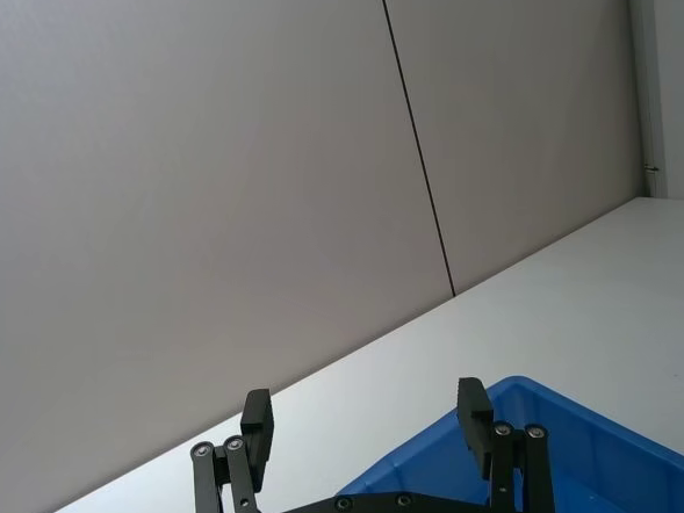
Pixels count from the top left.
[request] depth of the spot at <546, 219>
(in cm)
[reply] 71.5 centimeters
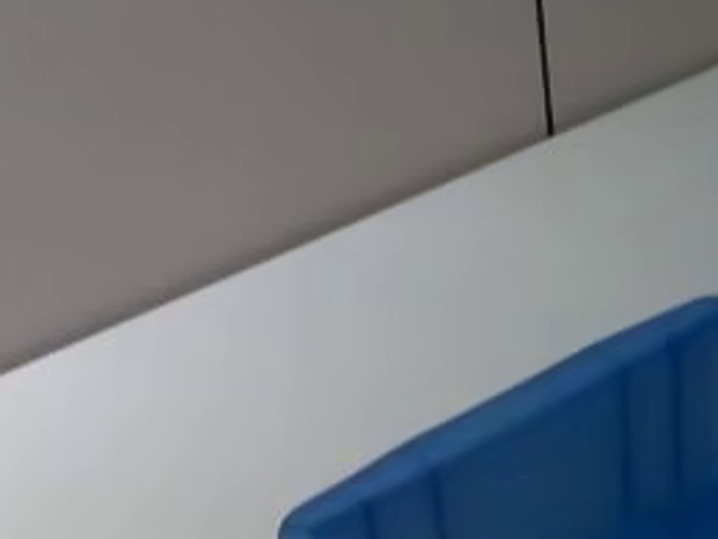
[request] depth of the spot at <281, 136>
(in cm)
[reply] 57.3 centimeters
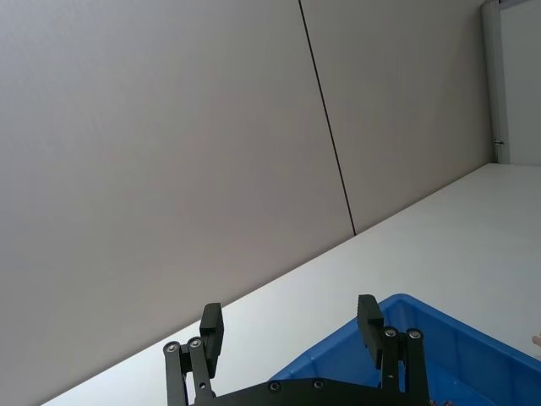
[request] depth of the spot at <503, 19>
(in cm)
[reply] 62.9 centimeters
